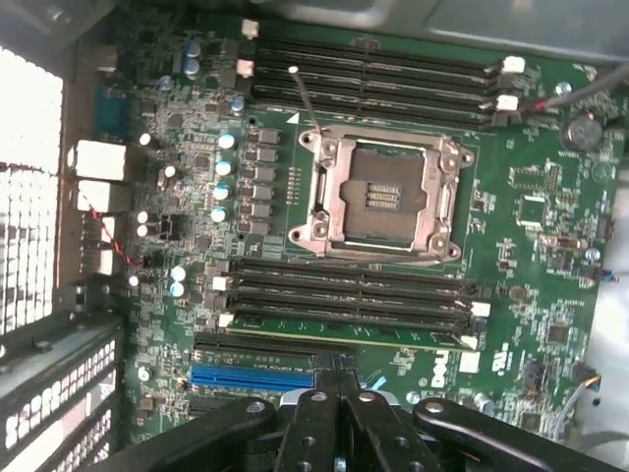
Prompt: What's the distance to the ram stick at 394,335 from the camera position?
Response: 22.6 cm

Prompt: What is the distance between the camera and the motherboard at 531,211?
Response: 23.3 cm

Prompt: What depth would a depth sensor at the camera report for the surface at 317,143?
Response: 22.0 cm

